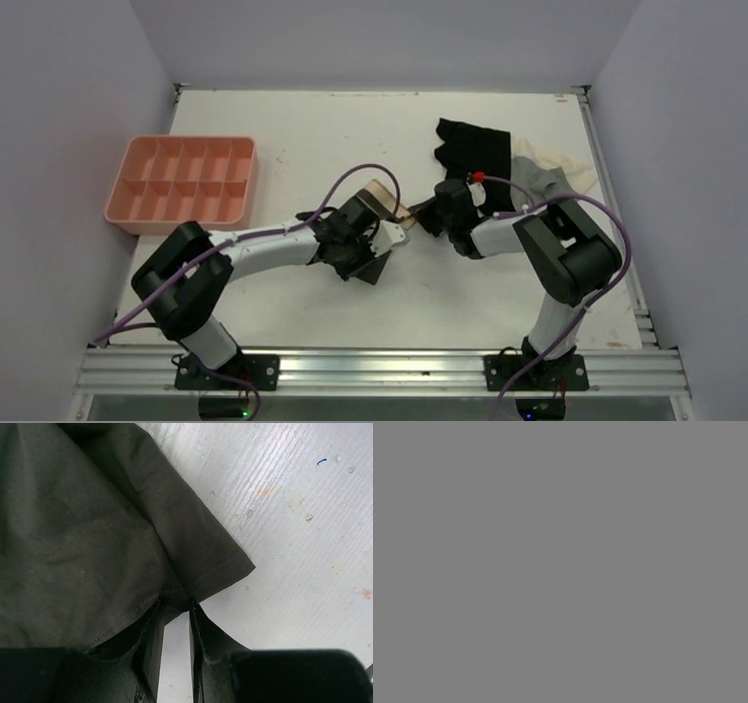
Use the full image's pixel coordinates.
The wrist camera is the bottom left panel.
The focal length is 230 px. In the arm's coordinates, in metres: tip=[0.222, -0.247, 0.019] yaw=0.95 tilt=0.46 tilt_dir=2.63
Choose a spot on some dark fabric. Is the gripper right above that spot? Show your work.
Dark fabric: at (88, 528)
Where the gripper would land: (177, 601)
Gap right in the image ≈ -0.053 m
Gap up in the image ≈ 0.048 m
Image right, in the arm's axes = (cos(yaw), sin(yaw)) = (cos(0.95), sin(0.95)) = (0.582, 0.813)
Image up, in the arm's axes = (-sin(yaw), cos(yaw)) = (-0.813, 0.582)
Move = gap right · image right + gap up · image up = -0.053 · (0.582, 0.813) + 0.048 · (-0.813, 0.582) = (-0.070, -0.015) m
New position = tip + move = (0.222, -0.247) + (-0.070, -0.015) = (0.152, -0.262) m
Length of the move = √((-0.070)² + (-0.015)²) = 0.072 m
Lined up (within 0.02 m)? 0.072 ≥ 0.02, so no
